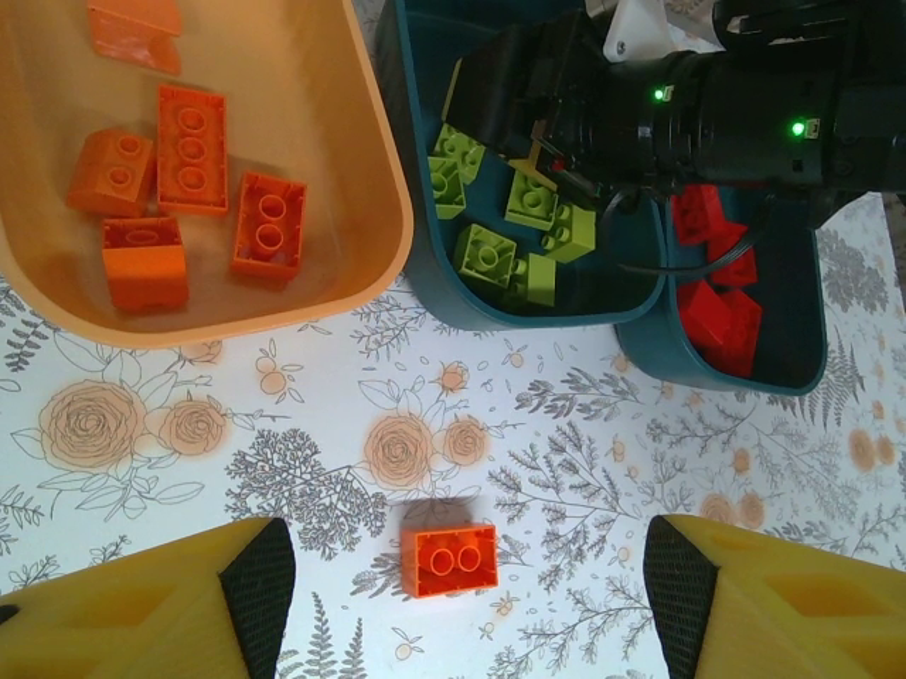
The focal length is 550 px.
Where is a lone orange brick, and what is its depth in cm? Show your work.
Pixel: (449, 560)
Endpoints: (404, 565), (497, 556)
Apparent span = sqrt((497 - 404)**2 + (565 - 556)**2) = 93 px
True span ~ 5.2 cm
Distance = focal length * true span / apparent span = 550 * 5.2 / 93 = 30.8 cm
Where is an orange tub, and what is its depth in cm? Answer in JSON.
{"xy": [320, 99], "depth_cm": 30.8}
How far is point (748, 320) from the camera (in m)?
0.431
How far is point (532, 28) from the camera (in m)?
0.267
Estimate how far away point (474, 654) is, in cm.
30.4
